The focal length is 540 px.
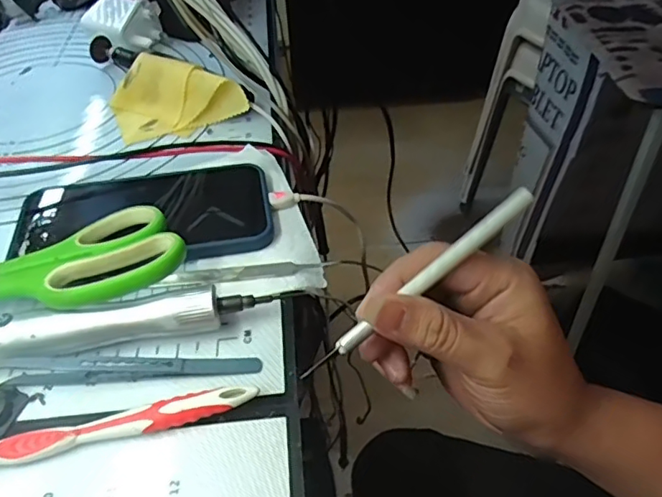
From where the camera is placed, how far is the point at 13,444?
229 mm

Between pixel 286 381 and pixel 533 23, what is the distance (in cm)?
101.3

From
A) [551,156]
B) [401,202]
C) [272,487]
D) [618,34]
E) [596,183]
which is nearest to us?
[272,487]

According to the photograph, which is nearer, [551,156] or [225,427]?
[225,427]

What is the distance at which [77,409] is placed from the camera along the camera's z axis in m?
0.253

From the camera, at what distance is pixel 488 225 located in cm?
25.2

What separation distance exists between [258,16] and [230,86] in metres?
0.192

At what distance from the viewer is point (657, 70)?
604mm

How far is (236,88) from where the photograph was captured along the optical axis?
1.289ft

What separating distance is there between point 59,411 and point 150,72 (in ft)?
0.854

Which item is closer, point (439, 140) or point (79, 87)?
point (79, 87)

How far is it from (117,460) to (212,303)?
79 millimetres

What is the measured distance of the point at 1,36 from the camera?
52.1cm

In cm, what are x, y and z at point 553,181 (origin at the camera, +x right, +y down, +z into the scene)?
(32.0, -9.6, 78.0)

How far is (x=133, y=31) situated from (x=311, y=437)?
47.7 centimetres

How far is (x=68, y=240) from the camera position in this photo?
11.53 inches

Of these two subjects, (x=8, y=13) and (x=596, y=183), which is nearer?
(x=8, y=13)

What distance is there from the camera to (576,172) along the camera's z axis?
104.0cm

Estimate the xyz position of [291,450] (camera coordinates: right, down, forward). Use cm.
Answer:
(-1.7, 8.7, 23.5)

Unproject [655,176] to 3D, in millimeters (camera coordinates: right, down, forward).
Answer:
(563, -125, 943)

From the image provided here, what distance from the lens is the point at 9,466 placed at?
230mm

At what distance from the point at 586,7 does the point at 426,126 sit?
93.0 cm

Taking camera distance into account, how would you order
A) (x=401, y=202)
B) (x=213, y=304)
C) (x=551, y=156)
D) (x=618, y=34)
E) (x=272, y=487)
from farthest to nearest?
(x=401, y=202), (x=551, y=156), (x=618, y=34), (x=213, y=304), (x=272, y=487)
